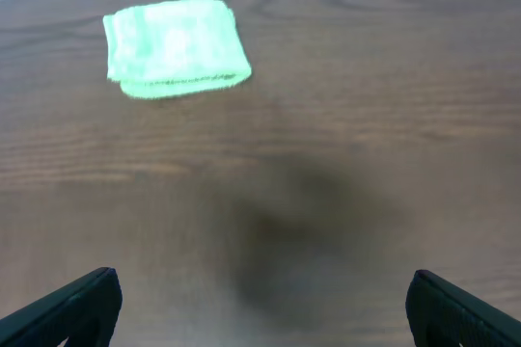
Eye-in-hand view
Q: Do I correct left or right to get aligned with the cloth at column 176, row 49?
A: left
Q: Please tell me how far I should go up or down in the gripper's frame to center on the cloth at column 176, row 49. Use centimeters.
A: up 4.2 cm
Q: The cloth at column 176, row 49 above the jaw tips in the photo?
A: yes
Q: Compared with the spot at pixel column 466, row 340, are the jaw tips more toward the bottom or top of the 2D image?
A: top
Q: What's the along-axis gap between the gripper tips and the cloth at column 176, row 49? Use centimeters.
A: 31.5 cm
